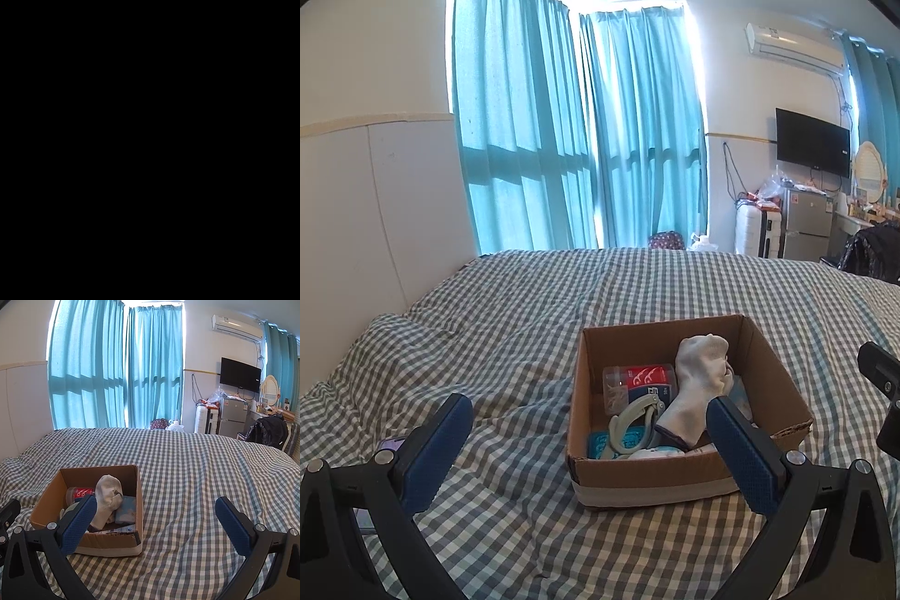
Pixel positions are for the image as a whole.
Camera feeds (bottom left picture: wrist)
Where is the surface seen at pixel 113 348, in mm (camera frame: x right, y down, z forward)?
(-496, -1360, 1503)

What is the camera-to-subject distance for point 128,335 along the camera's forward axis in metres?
1.753

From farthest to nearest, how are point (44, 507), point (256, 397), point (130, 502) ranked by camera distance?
1. point (256, 397)
2. point (130, 502)
3. point (44, 507)

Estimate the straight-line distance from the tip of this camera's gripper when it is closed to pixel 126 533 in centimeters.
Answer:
10.5

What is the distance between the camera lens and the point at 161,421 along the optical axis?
2.298 m

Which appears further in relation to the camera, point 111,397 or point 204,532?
point 111,397

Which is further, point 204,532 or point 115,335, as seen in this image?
point 115,335

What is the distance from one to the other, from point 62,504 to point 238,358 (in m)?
2.581

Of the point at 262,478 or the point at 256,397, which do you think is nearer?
the point at 262,478

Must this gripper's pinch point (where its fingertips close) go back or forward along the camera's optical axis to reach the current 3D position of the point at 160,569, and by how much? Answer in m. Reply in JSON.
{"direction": "forward", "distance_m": 0.069}

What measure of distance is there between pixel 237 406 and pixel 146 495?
73.26 inches

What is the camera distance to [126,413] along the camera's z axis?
2363 millimetres

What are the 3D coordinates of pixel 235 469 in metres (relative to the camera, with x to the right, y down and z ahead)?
(0.295, 0.065, 0.426)

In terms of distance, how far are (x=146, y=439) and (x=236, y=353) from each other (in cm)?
220.3

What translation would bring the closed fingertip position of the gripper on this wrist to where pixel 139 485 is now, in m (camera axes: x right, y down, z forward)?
(-0.029, 0.035, 0.167)

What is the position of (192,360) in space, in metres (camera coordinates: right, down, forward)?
(0.639, -1.379, 1.803)

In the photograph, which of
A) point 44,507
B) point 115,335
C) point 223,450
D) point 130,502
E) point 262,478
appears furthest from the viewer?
point 115,335

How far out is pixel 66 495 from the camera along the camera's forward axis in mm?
305

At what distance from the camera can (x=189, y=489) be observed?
0.385 metres

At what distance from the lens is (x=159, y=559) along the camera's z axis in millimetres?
221

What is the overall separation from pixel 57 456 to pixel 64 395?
2.263 feet

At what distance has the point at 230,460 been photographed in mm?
469

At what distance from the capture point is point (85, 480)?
342mm

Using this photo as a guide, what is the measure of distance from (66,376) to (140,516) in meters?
1.199

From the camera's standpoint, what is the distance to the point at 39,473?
44.7 centimetres

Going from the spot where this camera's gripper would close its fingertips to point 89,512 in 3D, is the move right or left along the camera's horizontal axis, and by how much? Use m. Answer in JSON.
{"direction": "left", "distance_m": 0.052}

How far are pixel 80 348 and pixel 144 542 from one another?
146.5cm
